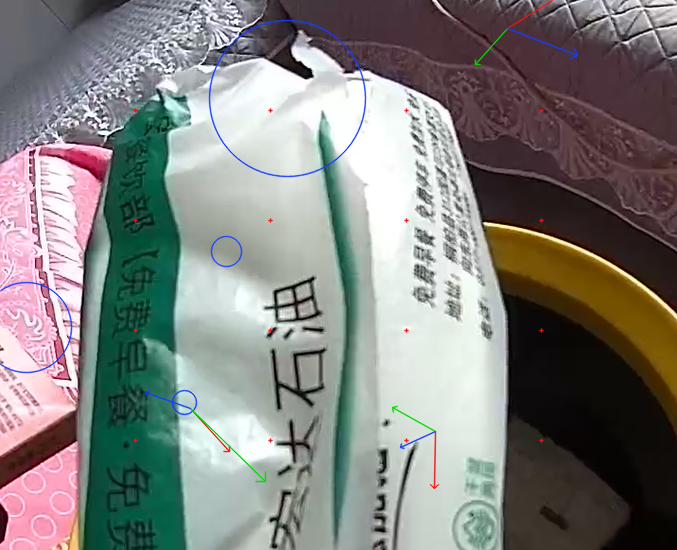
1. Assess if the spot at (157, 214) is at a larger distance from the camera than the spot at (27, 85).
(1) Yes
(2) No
2
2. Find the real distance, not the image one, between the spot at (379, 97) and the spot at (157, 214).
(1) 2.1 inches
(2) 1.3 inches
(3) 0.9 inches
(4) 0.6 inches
1
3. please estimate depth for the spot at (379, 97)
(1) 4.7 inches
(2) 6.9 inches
1
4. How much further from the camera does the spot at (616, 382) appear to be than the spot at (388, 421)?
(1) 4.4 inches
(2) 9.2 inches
1
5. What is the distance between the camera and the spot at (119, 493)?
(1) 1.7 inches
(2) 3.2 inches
2
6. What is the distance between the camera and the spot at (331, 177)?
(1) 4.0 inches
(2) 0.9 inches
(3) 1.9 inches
1
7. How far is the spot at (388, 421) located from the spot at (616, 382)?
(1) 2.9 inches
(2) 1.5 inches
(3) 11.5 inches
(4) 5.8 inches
4
